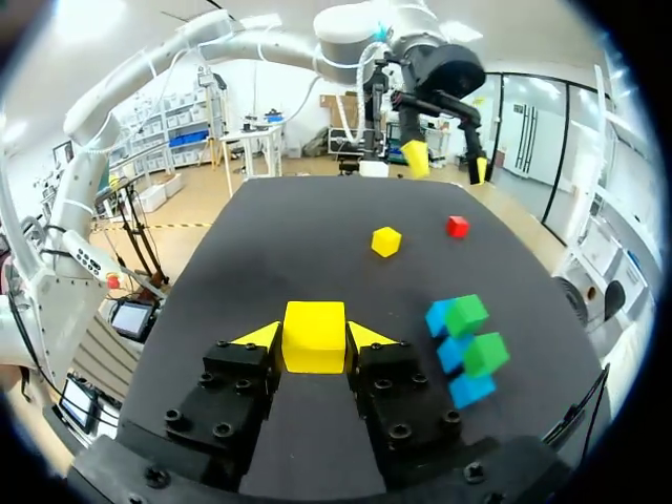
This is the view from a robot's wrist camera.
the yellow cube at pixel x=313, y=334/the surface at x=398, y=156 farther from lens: The surface at x=398, y=156
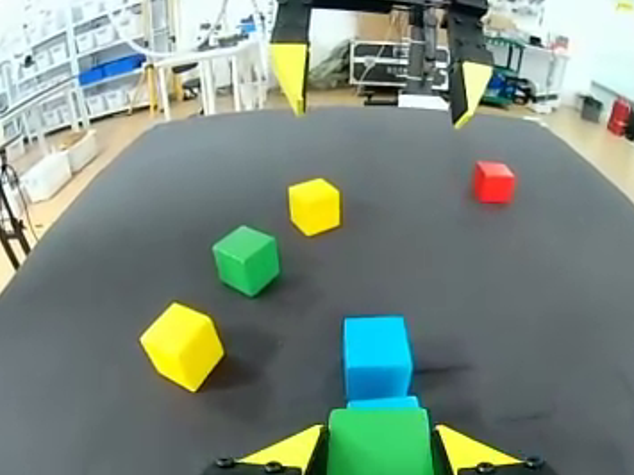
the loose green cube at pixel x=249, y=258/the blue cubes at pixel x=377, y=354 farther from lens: The loose green cube
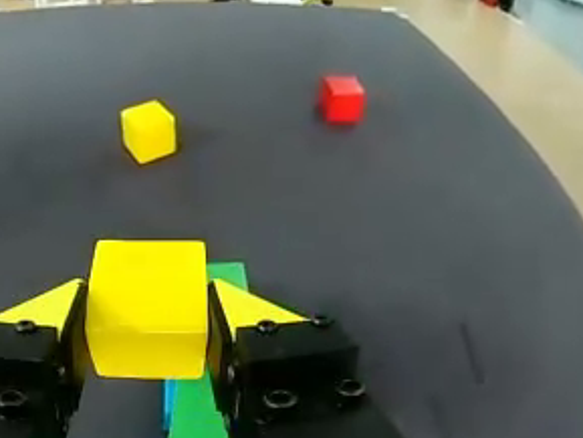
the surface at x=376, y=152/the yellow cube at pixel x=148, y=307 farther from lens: The surface at x=376, y=152
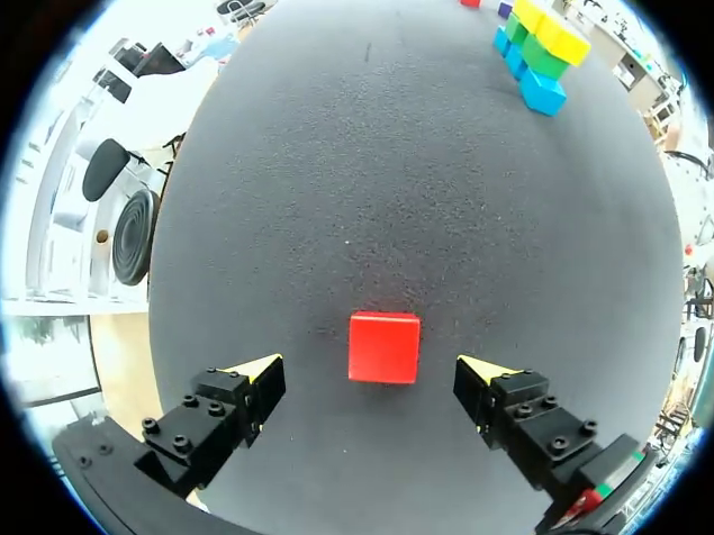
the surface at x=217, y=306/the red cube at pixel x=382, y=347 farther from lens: The surface at x=217, y=306
